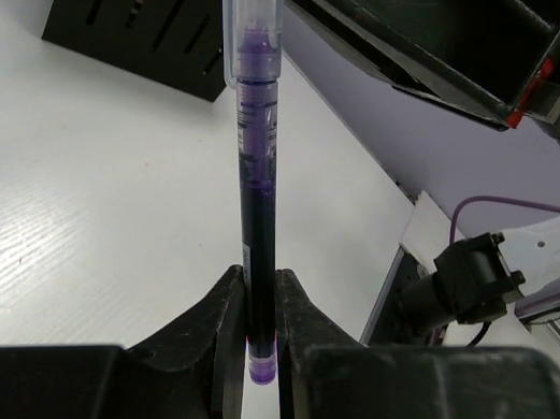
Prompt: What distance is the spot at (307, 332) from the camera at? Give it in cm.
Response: around 8.5 cm

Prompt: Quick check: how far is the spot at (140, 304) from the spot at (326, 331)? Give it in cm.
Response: around 26.7 cm

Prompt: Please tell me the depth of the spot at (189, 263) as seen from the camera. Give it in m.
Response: around 0.369 m

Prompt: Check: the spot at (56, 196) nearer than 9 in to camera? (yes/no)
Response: no

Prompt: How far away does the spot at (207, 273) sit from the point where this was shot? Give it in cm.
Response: around 37.6 cm

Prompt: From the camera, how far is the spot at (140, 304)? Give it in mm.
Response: around 321 mm

